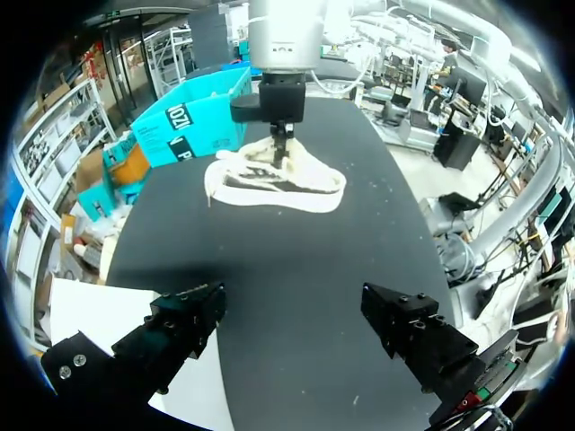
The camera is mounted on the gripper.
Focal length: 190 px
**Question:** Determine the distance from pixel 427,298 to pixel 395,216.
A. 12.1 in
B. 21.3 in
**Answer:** A. 12.1 in

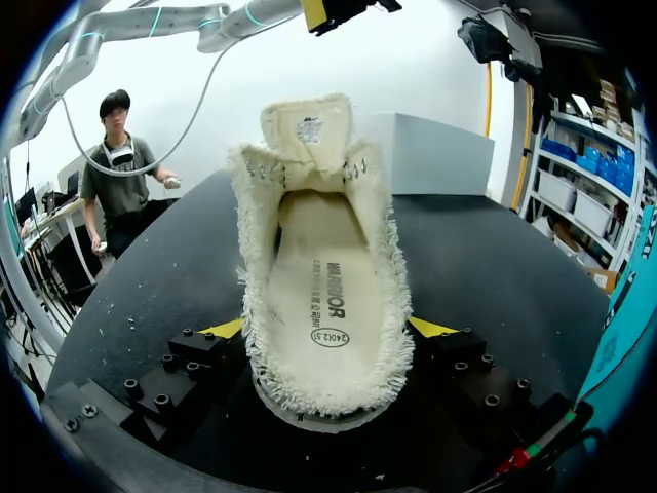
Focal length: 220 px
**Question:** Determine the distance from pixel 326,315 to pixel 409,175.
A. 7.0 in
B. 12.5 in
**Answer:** B. 12.5 in

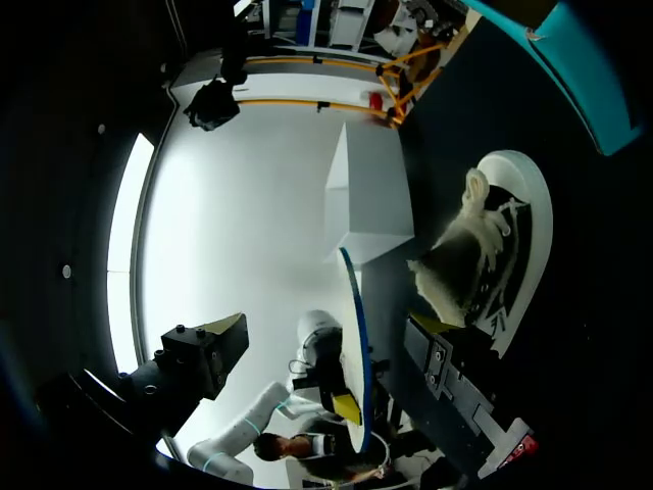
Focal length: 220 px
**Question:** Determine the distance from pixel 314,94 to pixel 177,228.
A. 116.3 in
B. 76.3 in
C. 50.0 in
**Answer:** B. 76.3 in

